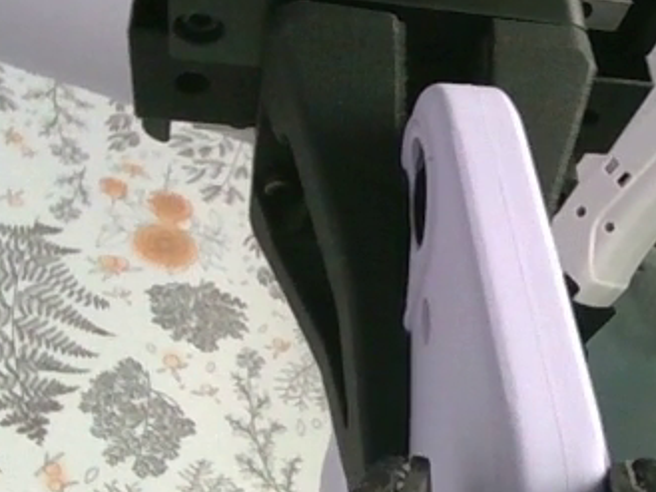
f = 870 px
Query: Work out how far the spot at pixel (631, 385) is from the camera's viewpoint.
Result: Somewhere near 27.0 inches.
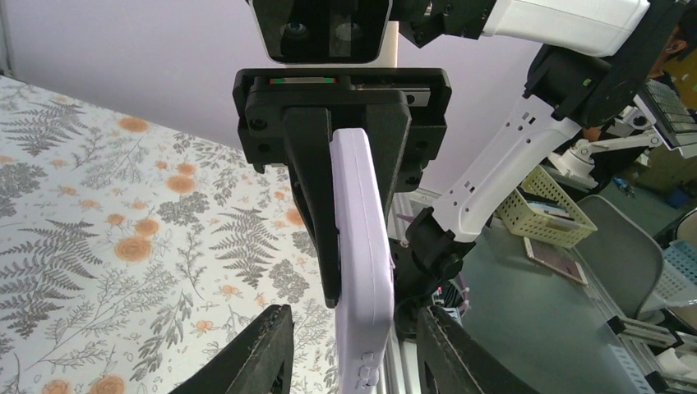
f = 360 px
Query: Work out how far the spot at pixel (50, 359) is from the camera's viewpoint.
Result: Somewhere near 13.1 inches.
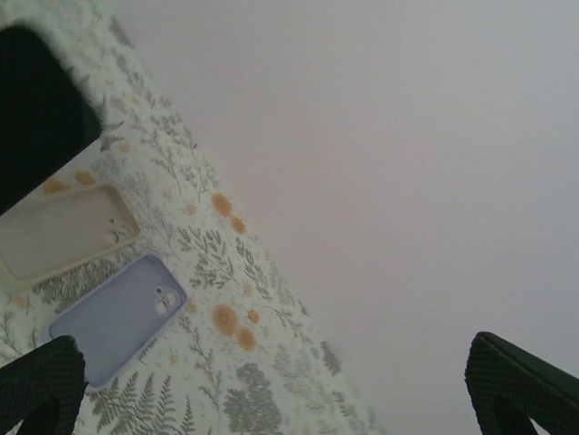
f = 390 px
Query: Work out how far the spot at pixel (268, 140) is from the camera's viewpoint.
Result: Somewhere near 22.3 inches.
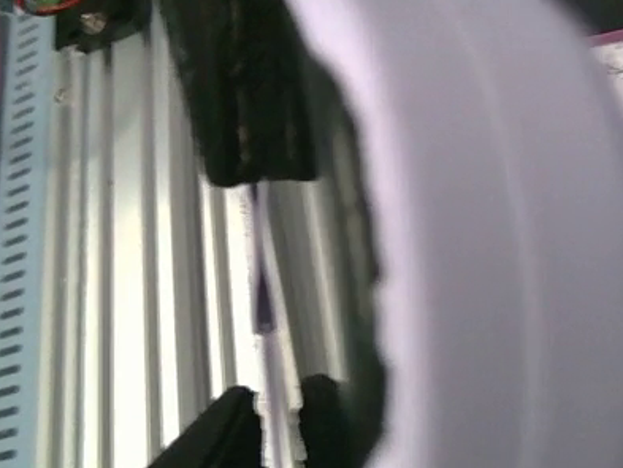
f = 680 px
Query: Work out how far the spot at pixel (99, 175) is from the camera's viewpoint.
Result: Somewhere near 16.2 inches.
